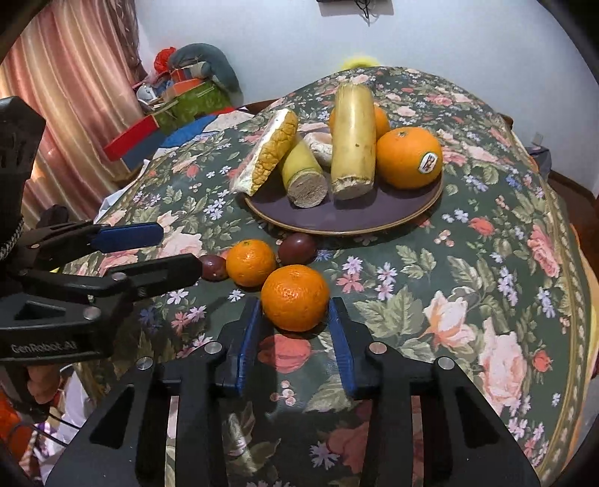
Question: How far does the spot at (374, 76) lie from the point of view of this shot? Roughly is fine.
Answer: It's about 0.40m away.

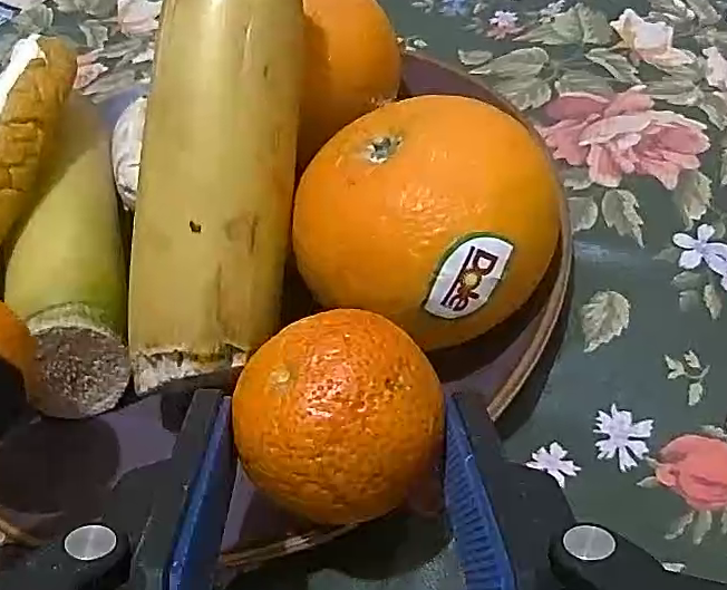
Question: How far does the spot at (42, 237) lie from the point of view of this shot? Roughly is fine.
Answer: It's about 0.17m away.

